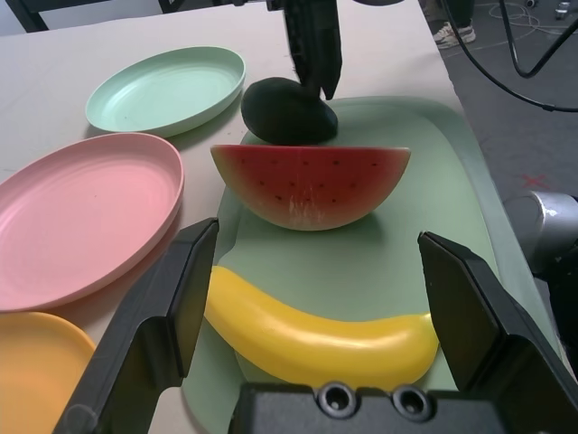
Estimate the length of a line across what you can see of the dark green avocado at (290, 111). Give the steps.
Physical size ≈ 8.3 cm
Edges: (241, 111), (332, 111)
Apparent size = 332 - 241 = 91 px
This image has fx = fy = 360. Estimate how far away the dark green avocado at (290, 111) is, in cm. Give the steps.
Depth = focal length × physical size / apparent size = 360 × 8.3 / 91 = 32.8 cm
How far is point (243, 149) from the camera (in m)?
0.239
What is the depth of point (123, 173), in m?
0.359
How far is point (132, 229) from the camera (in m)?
0.305
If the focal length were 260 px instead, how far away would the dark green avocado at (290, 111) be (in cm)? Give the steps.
Depth = focal length × physical size / apparent size = 260 × 8.3 / 91 = 23.7 cm
